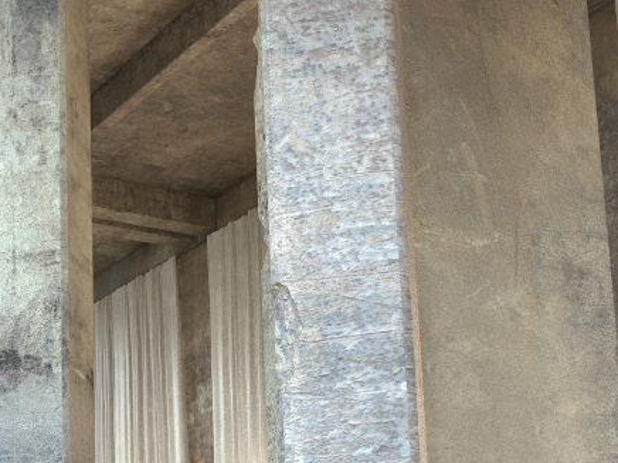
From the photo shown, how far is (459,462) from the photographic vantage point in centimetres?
393

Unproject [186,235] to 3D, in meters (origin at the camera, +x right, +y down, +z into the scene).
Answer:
(-2.13, 0.07, 21.91)

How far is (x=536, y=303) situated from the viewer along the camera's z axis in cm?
435

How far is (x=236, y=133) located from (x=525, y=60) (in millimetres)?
14728

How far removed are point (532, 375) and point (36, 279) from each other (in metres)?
1.80

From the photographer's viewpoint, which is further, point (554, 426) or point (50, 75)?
point (50, 75)

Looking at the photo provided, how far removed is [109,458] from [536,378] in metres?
19.6

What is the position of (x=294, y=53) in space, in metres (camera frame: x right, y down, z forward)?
(-0.04, -0.43, 3.19)

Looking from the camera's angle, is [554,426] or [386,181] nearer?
[386,181]

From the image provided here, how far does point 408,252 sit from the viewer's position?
3039 mm

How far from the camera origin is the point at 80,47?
5045 millimetres

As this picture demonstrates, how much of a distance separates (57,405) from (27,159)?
96cm

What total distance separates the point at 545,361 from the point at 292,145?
1.58m

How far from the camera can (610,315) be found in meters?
4.56

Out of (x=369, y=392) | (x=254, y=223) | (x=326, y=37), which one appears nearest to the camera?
(x=369, y=392)

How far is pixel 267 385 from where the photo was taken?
4328 millimetres

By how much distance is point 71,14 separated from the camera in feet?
16.4

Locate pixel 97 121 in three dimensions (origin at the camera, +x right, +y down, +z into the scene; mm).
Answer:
(-2914, -1506, 17428)

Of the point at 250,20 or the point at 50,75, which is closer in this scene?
the point at 50,75

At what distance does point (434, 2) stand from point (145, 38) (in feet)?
40.3

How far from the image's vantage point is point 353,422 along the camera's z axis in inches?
113

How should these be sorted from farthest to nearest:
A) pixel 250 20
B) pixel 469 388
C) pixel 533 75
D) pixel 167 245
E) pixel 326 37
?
pixel 167 245 > pixel 250 20 > pixel 533 75 > pixel 469 388 > pixel 326 37

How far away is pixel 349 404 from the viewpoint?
9.44 ft
